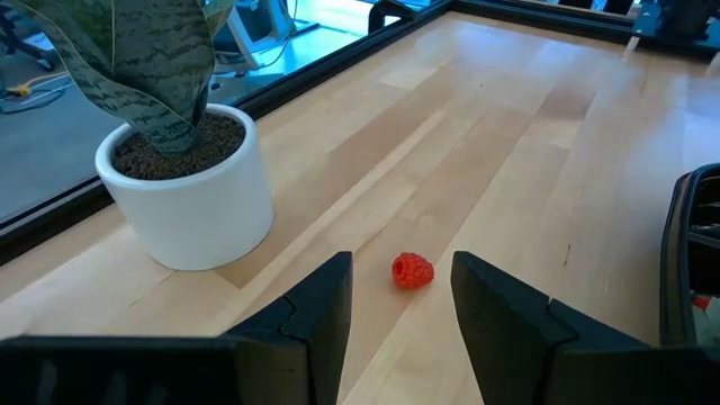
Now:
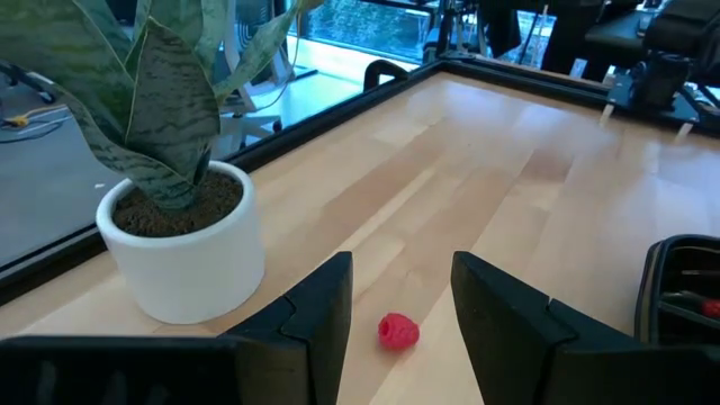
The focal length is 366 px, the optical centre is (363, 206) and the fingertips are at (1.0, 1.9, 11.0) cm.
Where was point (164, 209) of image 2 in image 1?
[165, 153]
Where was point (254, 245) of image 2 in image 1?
[260, 191]
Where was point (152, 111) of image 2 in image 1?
[137, 36]
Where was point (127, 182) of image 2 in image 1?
[125, 127]
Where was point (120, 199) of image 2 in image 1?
[119, 145]
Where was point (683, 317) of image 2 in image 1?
[714, 247]
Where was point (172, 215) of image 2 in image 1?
[173, 158]
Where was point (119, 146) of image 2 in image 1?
[108, 79]
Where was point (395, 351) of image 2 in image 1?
[409, 290]
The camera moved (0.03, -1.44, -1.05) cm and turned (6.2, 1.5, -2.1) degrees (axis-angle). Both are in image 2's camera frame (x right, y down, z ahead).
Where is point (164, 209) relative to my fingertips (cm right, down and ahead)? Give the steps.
Same point in image 1: (165, 153)
Lens distortion: small
Corrected for the turn = (165, 153) rotated by (-6.2, -1.5, 2.1) degrees = (156, 185)
Parallax in y = 185 - 209 = -24 px
Pixels from centre = 185 - 206 = -21 px
Depth = (focal length × move down - pixels from centre × move ahead) / parallax = (366 × (-1.44) - (-21) × (-1.05)) / (-24) = (-527.04 - 22.05) / (-24) = -549.09 / (-24) = 22.9 cm
Right of the camera = (x - centre x) × depth / focal length = (164 - 363) × 22.9 / 366 = -12.5 cm
Down from the camera = (y - centre y) × depth / focal length = (209 - 206) × 22.9 / 366 = 0.2 cm
Offset = (right, down, depth) - fingertips = (-12.5, 0.2, 22.9) - (1.0, 1.9, 11.0) = (-13.5, -1.7, 11.9) cm
Would closing now pinch that exact spot? no
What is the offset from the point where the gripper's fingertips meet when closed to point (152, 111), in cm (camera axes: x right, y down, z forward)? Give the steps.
Same point in image 1: (137, 36)
Lens distortion: small
Corrected for the turn = (137, 36) rotated by (-6.2, -1.5, 2.1) degrees = (139, 72)
Parallax in y = 72 - 111 = -39 px
Pixels from centre = 72 - 206 = -134 px
Depth = (focal length × move down - pixels from centre × move ahead) / parallax = (366 × (-1.44) - (-134) × (-1.05)) / (-39) = (-527.04 - 140.7) / (-39) = -667.74 / (-39) = 17.1 cm
Right of the camera ≈ -10.0 cm
Down from the camera ≈ -4.5 cm
Offset = (right, down, depth) - fingertips = (-10.0, -4.5, 17.1) - (1.0, 1.9, 11.0) = (-11.0, -6.4, 6.1) cm
Would closing now pinch that exact spot? no
